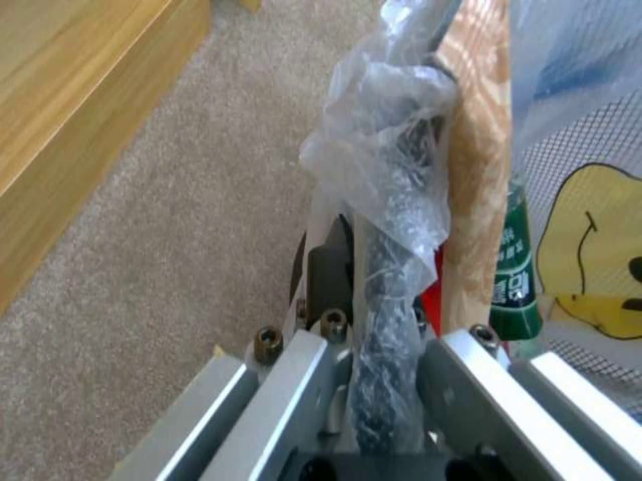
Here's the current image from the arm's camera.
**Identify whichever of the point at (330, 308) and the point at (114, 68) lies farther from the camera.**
The point at (114, 68).

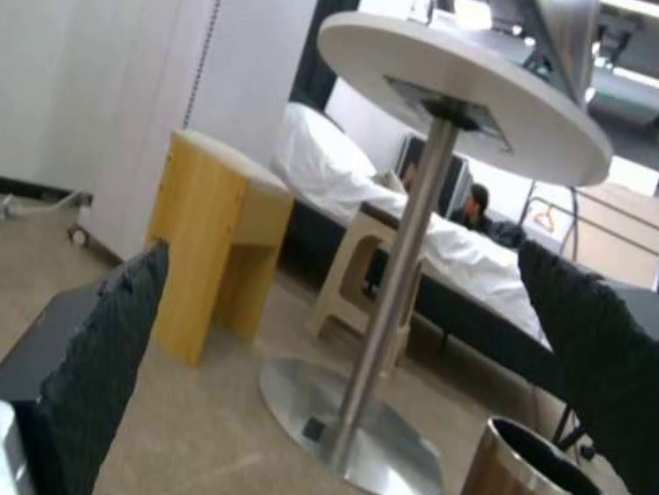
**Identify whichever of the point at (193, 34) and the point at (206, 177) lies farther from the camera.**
The point at (193, 34).

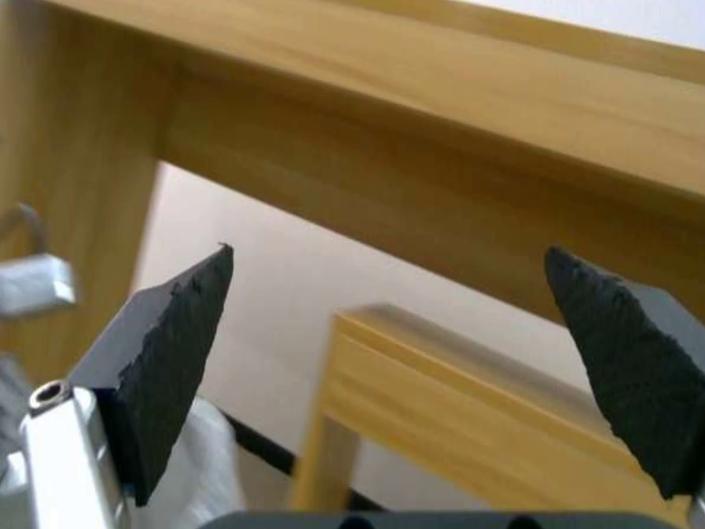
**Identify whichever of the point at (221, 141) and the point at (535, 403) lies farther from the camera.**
The point at (221, 141).

